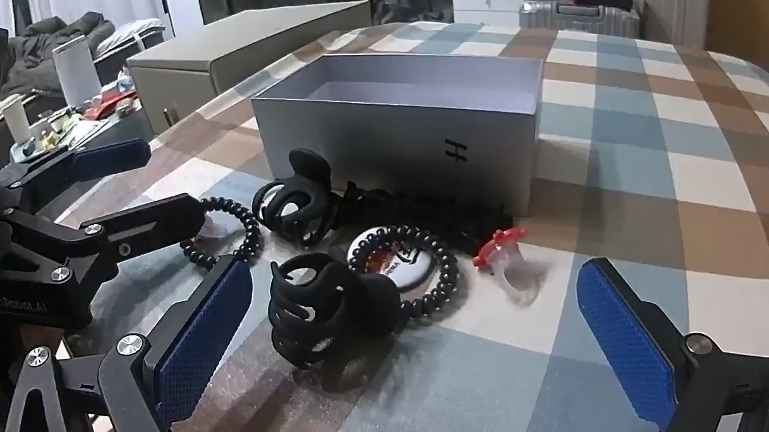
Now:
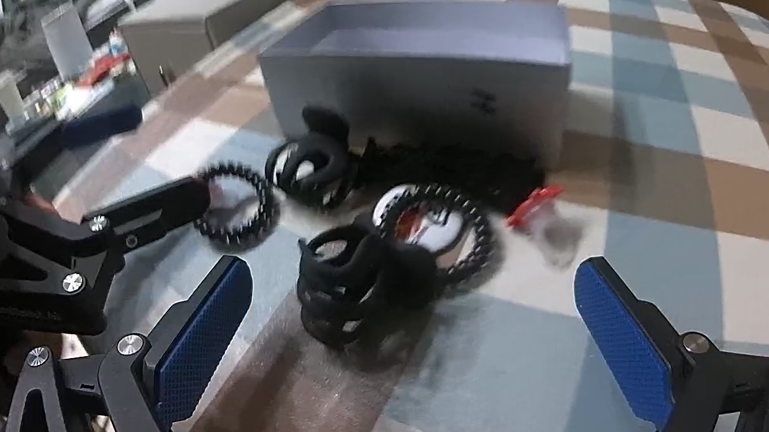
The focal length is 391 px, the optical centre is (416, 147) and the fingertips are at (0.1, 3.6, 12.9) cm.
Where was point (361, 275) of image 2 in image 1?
[326, 296]
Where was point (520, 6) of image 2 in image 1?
[505, 61]
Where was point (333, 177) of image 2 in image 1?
[314, 215]
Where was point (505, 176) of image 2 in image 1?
[474, 220]
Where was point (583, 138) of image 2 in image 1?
[555, 186]
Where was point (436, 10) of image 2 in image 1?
[422, 63]
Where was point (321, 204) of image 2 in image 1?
[301, 240]
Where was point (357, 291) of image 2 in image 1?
[324, 312]
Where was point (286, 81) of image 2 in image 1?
[277, 124]
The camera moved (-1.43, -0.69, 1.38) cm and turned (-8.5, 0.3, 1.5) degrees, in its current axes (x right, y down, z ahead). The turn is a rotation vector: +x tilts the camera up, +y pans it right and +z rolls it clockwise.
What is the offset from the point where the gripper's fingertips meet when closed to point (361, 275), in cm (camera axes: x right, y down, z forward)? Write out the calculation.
Match in image 1: (326, 296)
Lens distortion: too large to triangulate
Depth: about 12.0 cm
Right of the camera: about -1.8 cm
Down from the camera: about 4.1 cm
Offset = (right, down, depth) - fingertips = (-1.8, 4.1, 12.0) - (0.1, 3.6, 12.9) = (-1.9, 0.5, -0.9) cm
If I closed now, would that point be between the fingertips? yes
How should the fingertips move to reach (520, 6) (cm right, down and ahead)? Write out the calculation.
Match in image 1: (505, 61)
Lens distortion: too large to triangulate
Depth: about 24.6 cm
Right of the camera: about 7.0 cm
Down from the camera: about -9.5 cm
Offset = (right, down, depth) - fingertips = (7.0, -9.5, 24.6) - (0.1, 3.6, 12.9) = (6.9, -13.1, 11.7) cm
If I closed now, would that point be between the fingertips? no
